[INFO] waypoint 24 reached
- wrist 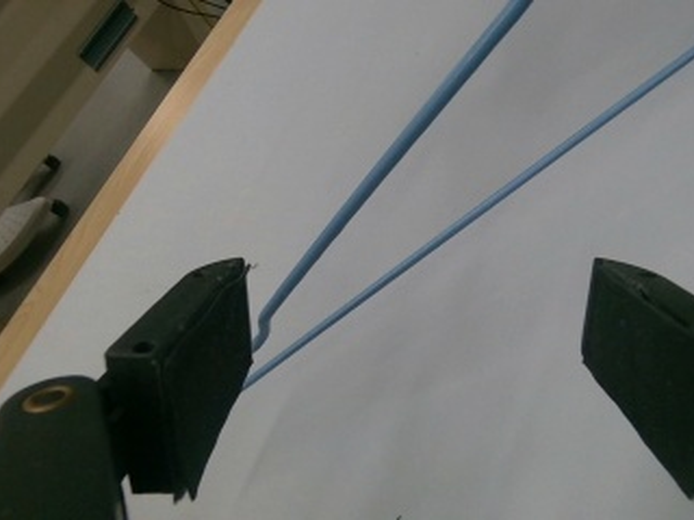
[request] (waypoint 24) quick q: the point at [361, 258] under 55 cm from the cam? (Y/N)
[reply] Y.
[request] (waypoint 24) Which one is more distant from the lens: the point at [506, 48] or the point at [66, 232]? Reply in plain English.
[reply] The point at [66, 232] is the farther one.
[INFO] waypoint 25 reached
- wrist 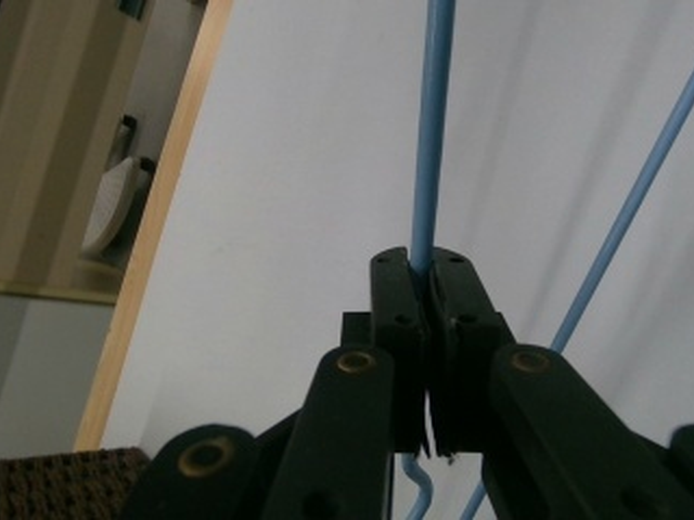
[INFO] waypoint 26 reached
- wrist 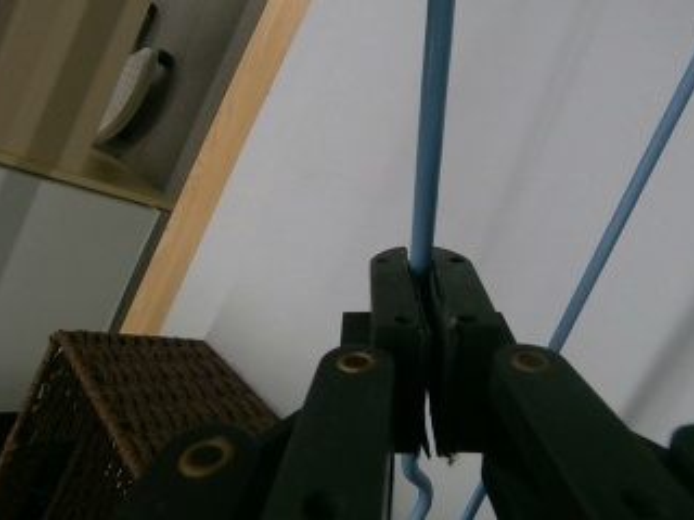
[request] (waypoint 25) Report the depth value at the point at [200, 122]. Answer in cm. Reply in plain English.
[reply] 41.3 cm or so.
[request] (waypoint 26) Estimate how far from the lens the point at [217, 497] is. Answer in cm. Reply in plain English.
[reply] Roughly 5.1 cm.
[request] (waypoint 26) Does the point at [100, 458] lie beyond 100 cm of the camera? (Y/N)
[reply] N.
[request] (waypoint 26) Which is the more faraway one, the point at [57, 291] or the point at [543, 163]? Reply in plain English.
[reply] The point at [57, 291] is the more distant one.
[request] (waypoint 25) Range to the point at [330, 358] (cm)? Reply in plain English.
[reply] Somewhere near 7.4 cm.
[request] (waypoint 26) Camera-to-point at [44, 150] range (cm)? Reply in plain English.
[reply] Somewhere near 120.1 cm.
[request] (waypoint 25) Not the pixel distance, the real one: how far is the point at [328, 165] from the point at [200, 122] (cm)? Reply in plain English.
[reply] I'd say 17.5 cm.
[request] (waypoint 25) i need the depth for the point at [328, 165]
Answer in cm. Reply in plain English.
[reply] Maybe 29.6 cm.
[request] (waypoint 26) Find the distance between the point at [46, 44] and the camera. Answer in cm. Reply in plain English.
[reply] That's 111.3 cm.
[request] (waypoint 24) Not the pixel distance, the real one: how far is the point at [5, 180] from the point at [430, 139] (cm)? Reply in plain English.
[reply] Somewhere around 128.1 cm.
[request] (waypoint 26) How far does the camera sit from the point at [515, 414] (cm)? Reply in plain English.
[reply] About 6.3 cm.
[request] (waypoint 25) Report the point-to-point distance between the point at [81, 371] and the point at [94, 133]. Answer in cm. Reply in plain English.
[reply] Roughly 64.0 cm.
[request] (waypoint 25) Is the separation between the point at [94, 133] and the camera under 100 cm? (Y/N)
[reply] N.
